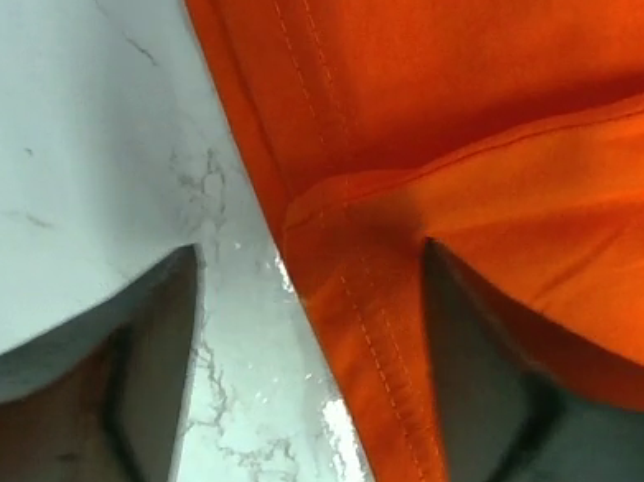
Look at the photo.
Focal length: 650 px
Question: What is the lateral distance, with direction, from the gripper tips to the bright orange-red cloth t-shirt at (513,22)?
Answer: 0.043 m right

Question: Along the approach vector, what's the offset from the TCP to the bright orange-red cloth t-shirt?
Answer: about 0.031 m

